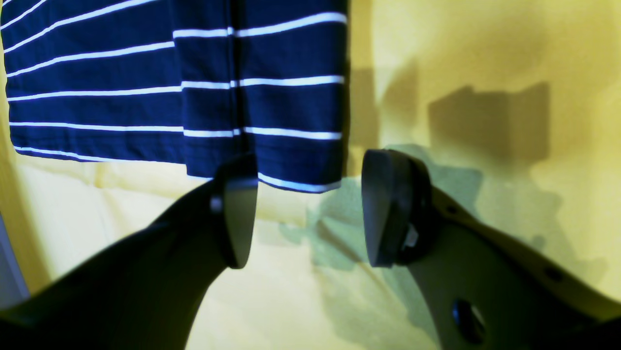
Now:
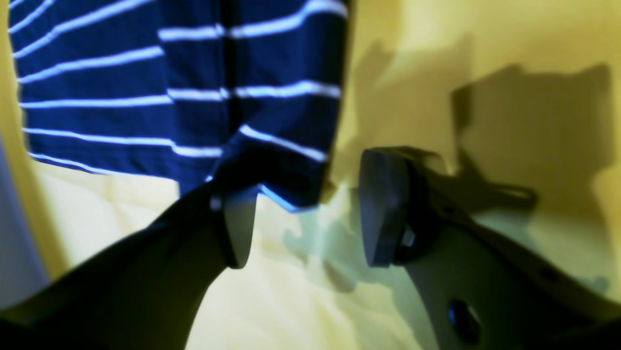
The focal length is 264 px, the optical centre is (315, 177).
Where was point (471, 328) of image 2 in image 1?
on the gripper
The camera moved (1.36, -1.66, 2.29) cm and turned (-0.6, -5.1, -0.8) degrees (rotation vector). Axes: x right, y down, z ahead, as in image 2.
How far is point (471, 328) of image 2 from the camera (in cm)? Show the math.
In image 1: it moves with the camera, so can't triangulate
Estimated depth: about 6.8 cm
